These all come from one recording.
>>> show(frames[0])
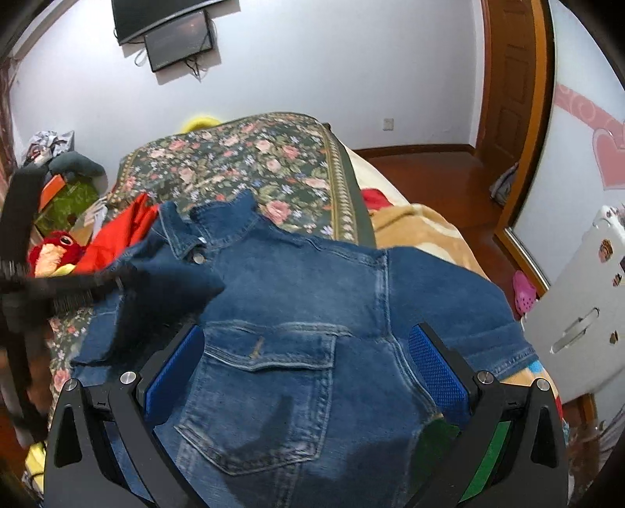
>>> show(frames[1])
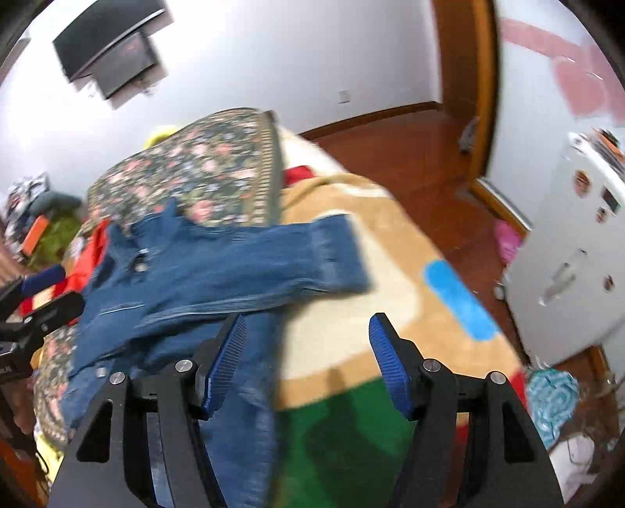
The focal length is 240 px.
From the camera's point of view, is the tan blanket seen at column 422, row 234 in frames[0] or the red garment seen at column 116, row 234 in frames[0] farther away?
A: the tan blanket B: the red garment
B
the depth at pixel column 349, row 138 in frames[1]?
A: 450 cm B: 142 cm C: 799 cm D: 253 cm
B
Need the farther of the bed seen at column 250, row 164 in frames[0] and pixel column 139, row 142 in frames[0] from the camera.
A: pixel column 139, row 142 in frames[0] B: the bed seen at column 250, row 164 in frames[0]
A
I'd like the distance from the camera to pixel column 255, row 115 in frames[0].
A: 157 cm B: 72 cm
B
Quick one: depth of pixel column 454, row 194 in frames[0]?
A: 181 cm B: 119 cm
B
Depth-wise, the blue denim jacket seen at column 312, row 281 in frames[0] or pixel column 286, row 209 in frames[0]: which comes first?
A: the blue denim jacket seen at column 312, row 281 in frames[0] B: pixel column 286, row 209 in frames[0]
A
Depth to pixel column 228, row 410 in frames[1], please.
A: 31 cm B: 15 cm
B
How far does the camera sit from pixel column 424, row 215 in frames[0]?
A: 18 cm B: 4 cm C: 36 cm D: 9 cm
C
